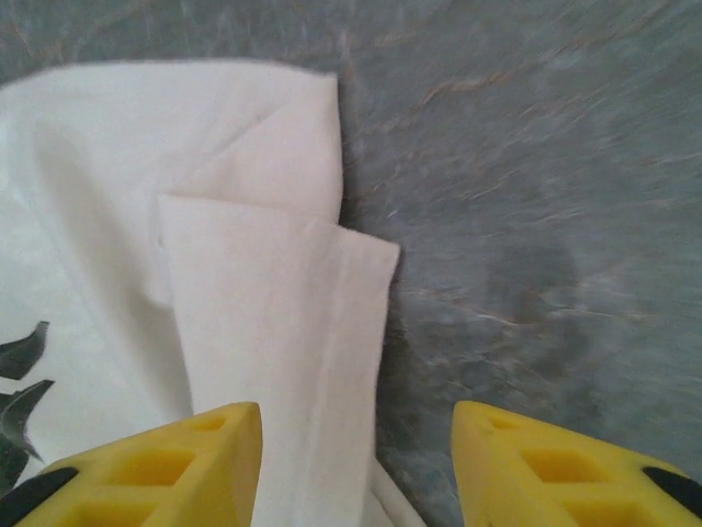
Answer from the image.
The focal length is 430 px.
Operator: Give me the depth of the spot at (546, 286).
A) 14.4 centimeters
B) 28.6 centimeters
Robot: A
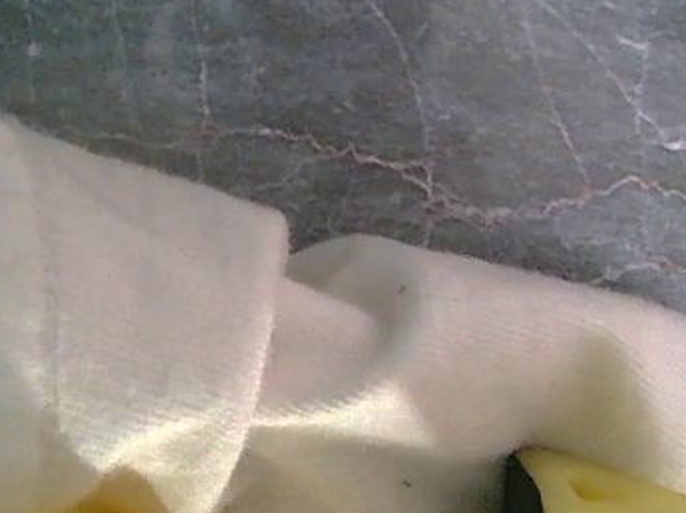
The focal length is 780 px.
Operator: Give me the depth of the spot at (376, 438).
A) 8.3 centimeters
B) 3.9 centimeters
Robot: A
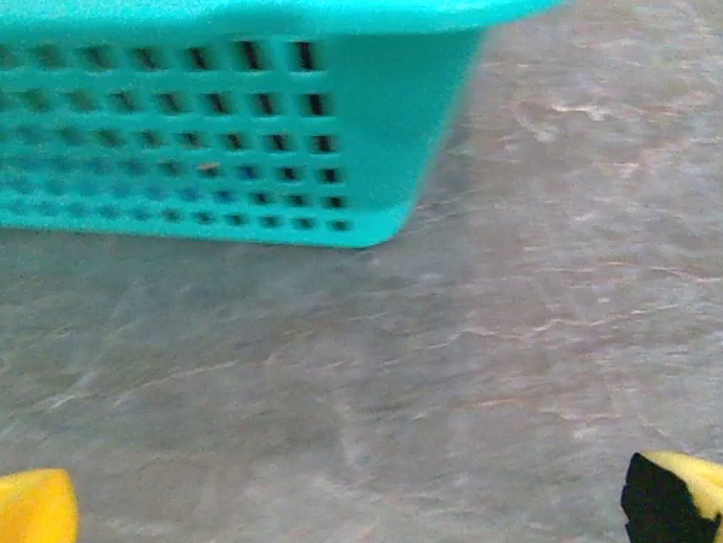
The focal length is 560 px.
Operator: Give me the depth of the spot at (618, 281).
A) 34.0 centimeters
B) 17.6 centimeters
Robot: B
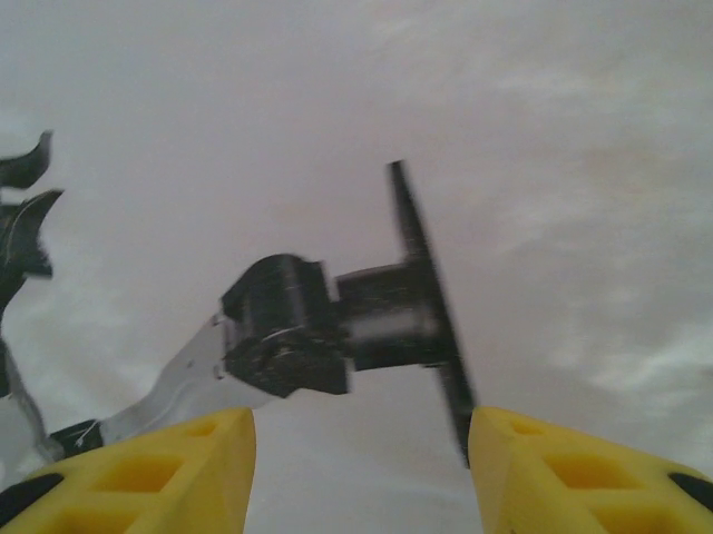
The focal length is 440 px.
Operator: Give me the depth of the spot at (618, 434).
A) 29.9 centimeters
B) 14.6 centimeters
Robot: B
